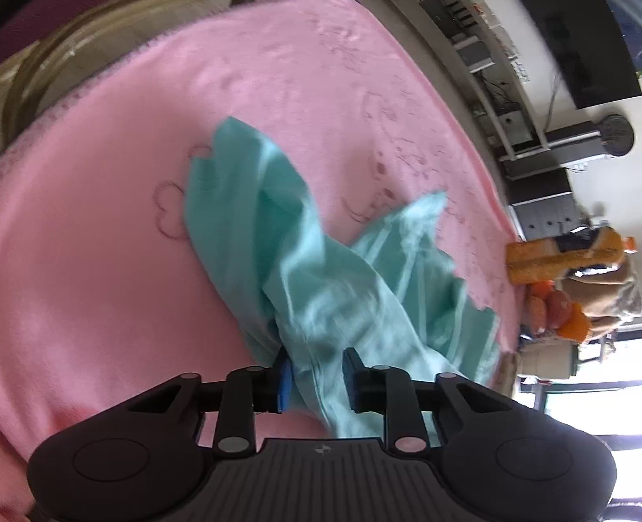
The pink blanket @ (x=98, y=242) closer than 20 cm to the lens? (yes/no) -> Yes
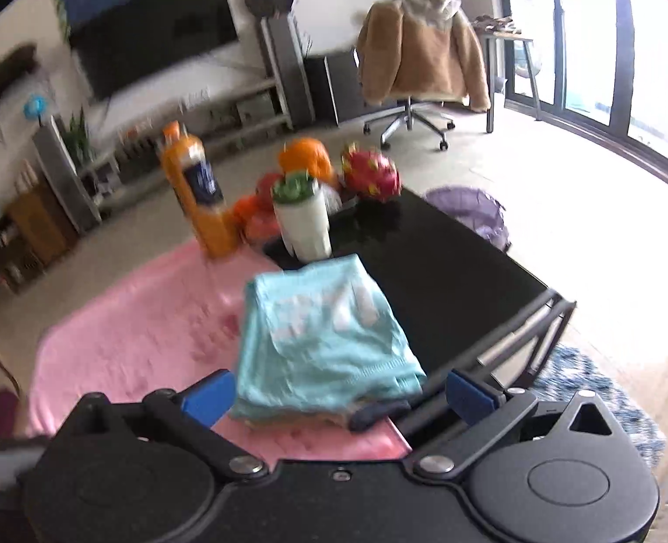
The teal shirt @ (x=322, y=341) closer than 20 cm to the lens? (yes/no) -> No
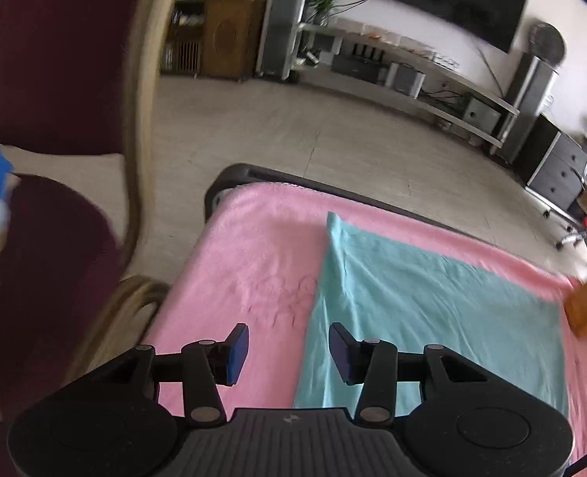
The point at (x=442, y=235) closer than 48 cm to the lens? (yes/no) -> Yes
